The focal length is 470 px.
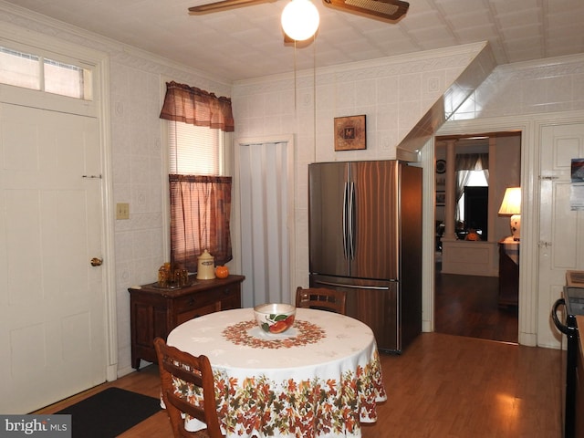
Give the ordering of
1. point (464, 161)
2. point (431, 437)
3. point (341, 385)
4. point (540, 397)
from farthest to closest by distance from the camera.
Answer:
point (464, 161), point (540, 397), point (431, 437), point (341, 385)

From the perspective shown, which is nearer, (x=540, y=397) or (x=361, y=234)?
(x=540, y=397)

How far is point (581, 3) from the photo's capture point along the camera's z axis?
2986mm

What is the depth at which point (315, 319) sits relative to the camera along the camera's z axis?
2611mm

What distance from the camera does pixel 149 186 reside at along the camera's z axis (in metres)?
3.95

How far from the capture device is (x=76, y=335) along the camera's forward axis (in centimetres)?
340

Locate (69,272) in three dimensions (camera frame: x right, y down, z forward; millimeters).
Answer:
(-1573, 378, 3344)

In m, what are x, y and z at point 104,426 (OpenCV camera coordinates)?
(-1.16, 1.29, 2.93)

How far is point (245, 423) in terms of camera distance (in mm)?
1850

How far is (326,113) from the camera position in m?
4.55

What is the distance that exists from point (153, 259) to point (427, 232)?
8.68 feet

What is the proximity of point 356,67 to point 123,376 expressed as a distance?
3328 millimetres

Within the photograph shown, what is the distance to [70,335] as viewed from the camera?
336 cm

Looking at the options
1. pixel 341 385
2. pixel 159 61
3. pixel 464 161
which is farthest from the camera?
pixel 464 161

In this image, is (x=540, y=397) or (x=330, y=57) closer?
(x=540, y=397)

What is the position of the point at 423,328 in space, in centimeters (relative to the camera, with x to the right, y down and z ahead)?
(134, 112, 480)

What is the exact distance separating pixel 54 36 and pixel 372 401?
3052 mm

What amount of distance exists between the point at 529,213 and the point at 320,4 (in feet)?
9.01

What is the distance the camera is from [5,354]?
9.64 ft

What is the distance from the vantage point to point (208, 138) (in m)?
4.65

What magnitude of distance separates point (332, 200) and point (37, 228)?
7.66ft

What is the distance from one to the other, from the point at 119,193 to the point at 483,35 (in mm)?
3035

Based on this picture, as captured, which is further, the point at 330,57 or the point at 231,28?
the point at 330,57
